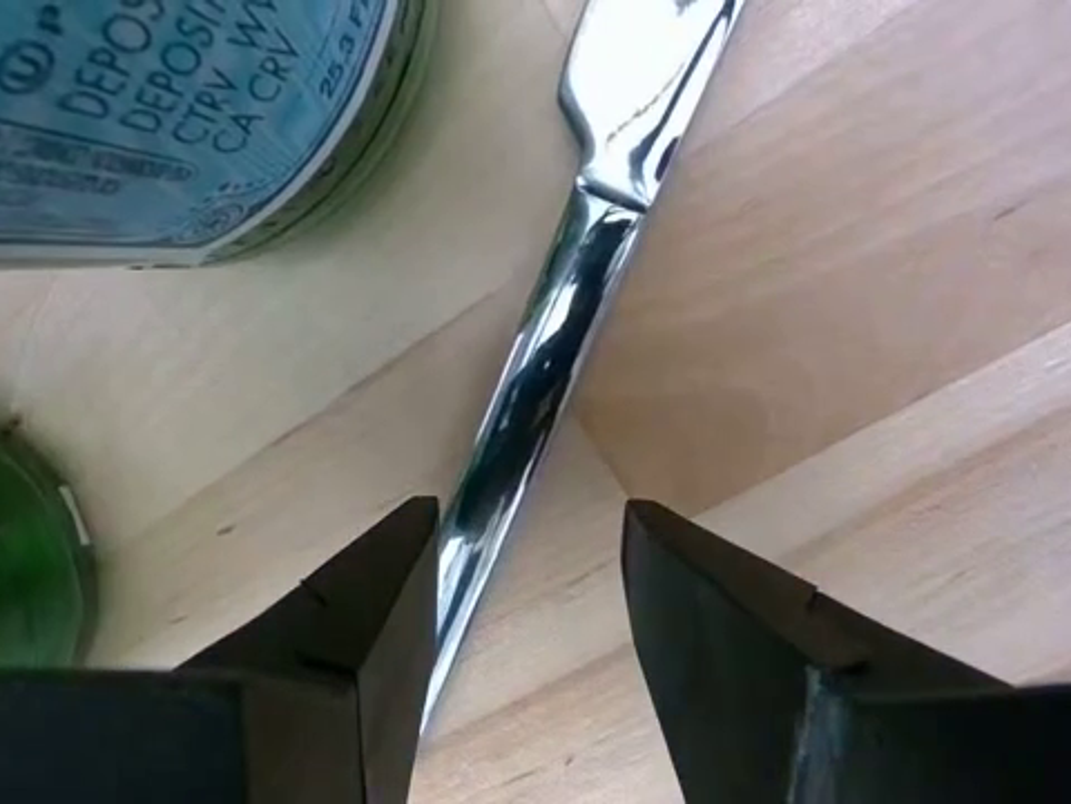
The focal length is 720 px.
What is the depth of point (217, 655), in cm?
6.1
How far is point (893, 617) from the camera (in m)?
0.112
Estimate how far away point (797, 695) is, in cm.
6.0
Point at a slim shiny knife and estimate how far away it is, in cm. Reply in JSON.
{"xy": [648, 45], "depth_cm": 10.2}
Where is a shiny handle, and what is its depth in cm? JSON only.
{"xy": [599, 233], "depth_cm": 10.9}
